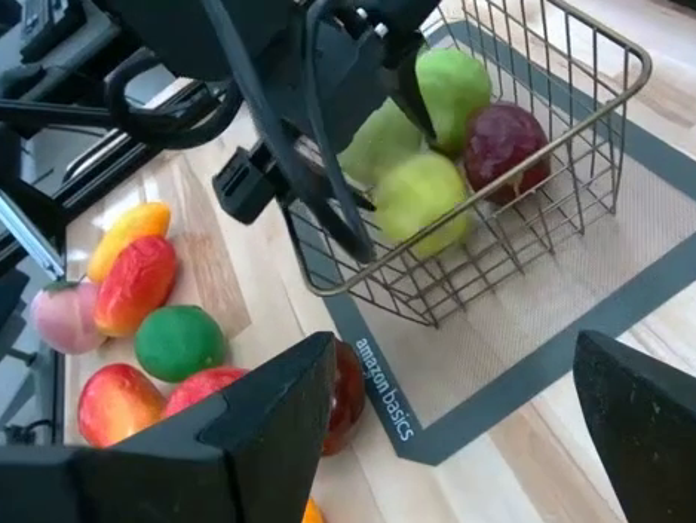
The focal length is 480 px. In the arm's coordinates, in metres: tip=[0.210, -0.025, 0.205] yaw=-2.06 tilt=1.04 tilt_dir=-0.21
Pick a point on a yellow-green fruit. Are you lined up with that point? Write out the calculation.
Yellow-green fruit: at (414, 201)
Going straight down, the gripper lands at: (595, 511)
Gap right in the picture ≈ -0.076 m
Gap up in the picture ≈ 0.196 m
Picture right, in the arm's axes = (cos(yaw), sin(yaw)) = (cos(-2.06), sin(-2.06)) = (-0.470, -0.883)
Picture up, in the arm's axes = (-sin(yaw), cos(yaw)) = (0.883, -0.470)
Move = gap right * picture right + gap up * picture up = -0.076 * (-0.470, -0.883) + 0.196 * (0.883, -0.470) = (0.209, -0.025) m
Target = tip + move = (0.210, -0.025) + (0.209, -0.025) = (0.419, -0.050) m
Distance to move = sqrt(0.209^2 + (-0.025)^2) = 0.210 m
Lined up (within 0.02 m)? 0.210 >= 0.02, so no
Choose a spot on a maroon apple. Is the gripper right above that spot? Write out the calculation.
Maroon apple: at (503, 141)
Going straight down, the gripper lands at: (595, 511)
Gap right in the picture ≈ -0.008 m
Gap up in the picture ≈ 0.234 m
Picture right, in the arm's axes = (cos(yaw), sin(yaw)) = (cos(-2.06), sin(-2.06)) = (-0.470, -0.883)
Picture up, in the arm's axes = (-sin(yaw), cos(yaw)) = (0.883, -0.470)
Move = gap right * picture right + gap up * picture up = -0.008 * (-0.470, -0.883) + 0.234 * (0.883, -0.470) = (0.210, -0.103) m
Target = tip + move = (0.210, -0.025) + (0.210, -0.103) = (0.420, -0.128) m
Distance to move = sqrt(0.210^2 + (-0.103)^2) = 0.234 m
Lined up (within 0.02 m)? 0.234 >= 0.02, so no
